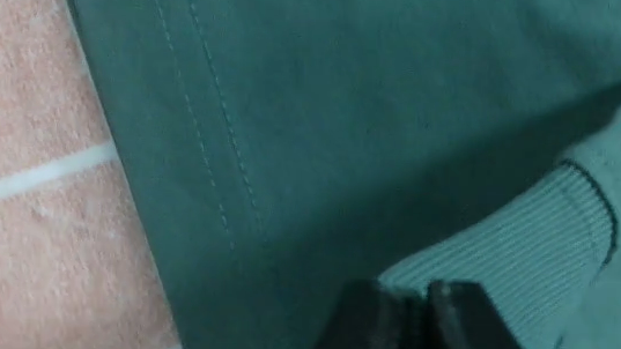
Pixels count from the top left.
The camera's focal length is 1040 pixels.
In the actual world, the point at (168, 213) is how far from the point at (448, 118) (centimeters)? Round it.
5 cm
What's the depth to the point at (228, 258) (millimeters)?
194 mm
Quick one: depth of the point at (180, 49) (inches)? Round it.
7 in
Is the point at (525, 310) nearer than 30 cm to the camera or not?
Yes
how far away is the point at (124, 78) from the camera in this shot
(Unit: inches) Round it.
8 in
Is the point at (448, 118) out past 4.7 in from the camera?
Yes
